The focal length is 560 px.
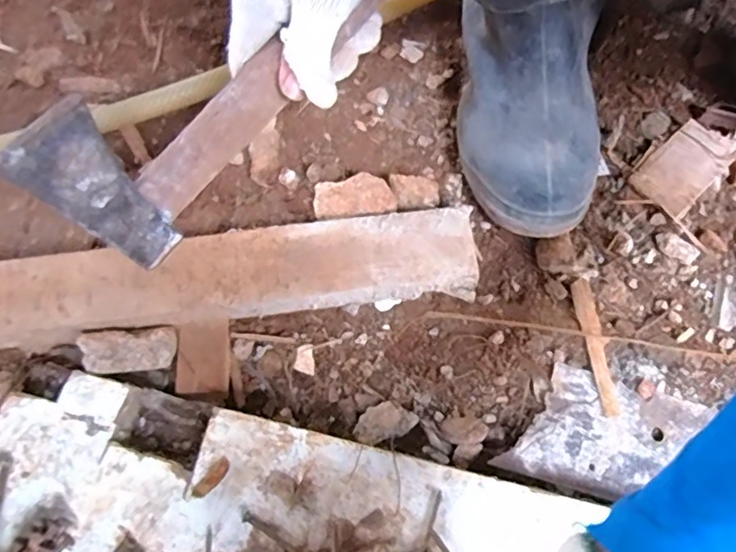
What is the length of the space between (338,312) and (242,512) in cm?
14.9

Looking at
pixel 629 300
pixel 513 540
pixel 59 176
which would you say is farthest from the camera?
pixel 629 300

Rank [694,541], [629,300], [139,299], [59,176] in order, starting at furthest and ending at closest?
1. [629,300]
2. [139,299]
3. [59,176]
4. [694,541]

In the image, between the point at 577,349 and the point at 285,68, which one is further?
the point at 577,349

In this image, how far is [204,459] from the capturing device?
341 mm

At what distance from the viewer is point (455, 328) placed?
41.1cm

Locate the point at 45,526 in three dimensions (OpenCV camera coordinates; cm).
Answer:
(-18.4, 14.3, 31.7)

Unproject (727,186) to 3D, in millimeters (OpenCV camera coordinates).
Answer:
(292, -73, 451)

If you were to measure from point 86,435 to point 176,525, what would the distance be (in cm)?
8.0

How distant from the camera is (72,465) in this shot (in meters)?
0.339

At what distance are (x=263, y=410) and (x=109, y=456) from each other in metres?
0.103

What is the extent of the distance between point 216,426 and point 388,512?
4.63 inches

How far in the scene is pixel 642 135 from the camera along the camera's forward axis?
1.527 feet

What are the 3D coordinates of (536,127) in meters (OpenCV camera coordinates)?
(0.120, -0.106, 0.397)

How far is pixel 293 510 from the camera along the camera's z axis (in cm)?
33.3

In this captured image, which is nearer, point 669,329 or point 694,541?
point 694,541

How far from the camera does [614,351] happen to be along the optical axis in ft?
1.332

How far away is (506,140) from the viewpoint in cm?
40.4

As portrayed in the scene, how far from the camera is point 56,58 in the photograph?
477 mm

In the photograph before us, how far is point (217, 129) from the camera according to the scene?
0.342 meters

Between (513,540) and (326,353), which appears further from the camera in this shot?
(326,353)

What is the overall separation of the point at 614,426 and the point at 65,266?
15.61 inches

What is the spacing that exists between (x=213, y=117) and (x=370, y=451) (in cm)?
22.7
